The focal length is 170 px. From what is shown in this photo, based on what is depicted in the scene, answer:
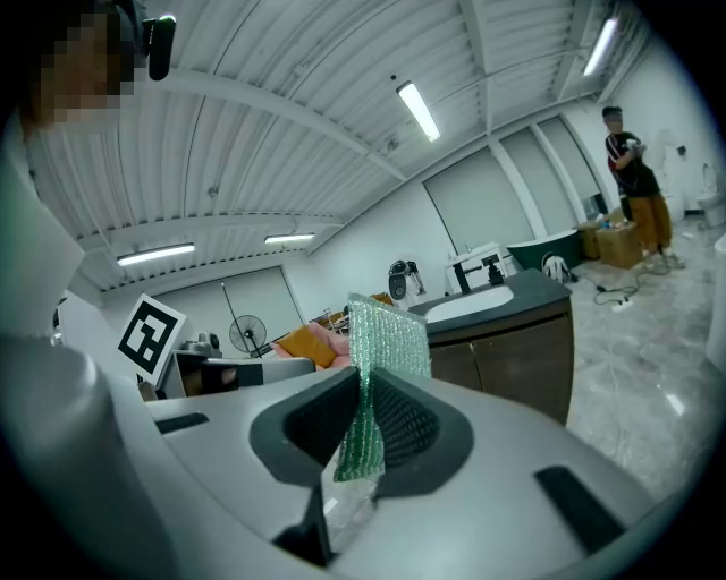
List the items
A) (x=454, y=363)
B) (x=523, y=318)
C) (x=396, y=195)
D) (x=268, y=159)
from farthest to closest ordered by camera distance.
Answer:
(x=396, y=195)
(x=268, y=159)
(x=454, y=363)
(x=523, y=318)

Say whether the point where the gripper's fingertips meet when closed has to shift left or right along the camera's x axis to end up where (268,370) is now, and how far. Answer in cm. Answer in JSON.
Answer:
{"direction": "left", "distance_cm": 8.1}

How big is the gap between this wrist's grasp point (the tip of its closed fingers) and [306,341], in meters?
1.711

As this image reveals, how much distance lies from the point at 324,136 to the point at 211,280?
12.805 feet

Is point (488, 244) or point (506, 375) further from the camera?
point (488, 244)

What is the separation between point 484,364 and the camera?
550mm

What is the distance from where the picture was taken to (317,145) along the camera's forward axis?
1.712 meters

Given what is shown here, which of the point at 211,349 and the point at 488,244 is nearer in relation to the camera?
the point at 211,349

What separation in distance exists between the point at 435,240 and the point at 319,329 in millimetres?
2774

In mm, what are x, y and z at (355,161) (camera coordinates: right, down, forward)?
(-134, -1933, 2289)

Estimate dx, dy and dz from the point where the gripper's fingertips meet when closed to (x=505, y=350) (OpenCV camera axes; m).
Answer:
(0.516, 0.177, 0.390)

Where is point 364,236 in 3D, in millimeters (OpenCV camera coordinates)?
(8, -1265, 4149)

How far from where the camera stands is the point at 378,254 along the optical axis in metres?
4.051

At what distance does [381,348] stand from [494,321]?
0.575m

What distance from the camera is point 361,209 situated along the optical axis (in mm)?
3758

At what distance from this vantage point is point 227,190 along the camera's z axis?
1693 mm

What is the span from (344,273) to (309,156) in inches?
127.17

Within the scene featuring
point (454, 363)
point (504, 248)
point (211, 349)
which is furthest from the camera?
point (504, 248)

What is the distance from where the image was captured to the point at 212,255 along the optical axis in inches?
113.72

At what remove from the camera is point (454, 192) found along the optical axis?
9.421 feet

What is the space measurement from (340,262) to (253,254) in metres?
2.340

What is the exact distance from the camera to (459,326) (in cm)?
57.2

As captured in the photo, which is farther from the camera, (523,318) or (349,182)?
(349,182)

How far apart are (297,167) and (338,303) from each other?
3.882m

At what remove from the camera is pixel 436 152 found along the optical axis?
2.541 metres

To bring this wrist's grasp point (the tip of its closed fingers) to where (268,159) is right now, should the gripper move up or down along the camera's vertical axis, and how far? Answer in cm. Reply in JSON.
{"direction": "up", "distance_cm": 155.7}

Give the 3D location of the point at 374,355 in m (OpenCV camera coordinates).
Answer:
(0.007, 0.047, 0.114)
